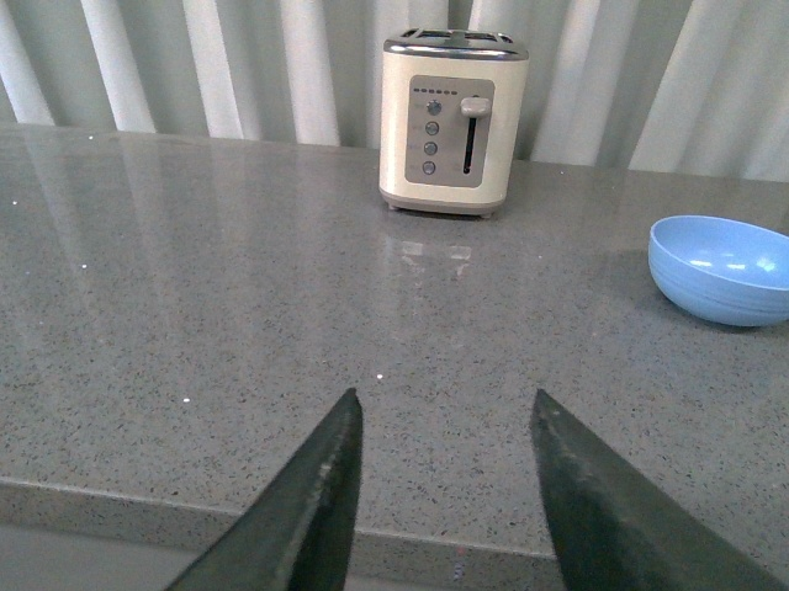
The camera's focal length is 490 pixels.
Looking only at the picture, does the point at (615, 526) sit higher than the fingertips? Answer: No.
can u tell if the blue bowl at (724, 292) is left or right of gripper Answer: In the photo, the blue bowl at (724, 292) is found to the right of the gripper.
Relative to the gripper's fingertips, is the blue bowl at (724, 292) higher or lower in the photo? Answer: The blue bowl at (724, 292) is higher in the photo.
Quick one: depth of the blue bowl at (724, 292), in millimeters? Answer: The blue bowl at (724, 292) lies at roughly 358 mm from the camera.
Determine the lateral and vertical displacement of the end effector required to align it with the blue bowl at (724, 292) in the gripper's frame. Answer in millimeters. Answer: In the tool frame, pointing the fingers straight at the blue bowl at (724, 292) calls for a shift of 234 mm to the right and 103 mm down.
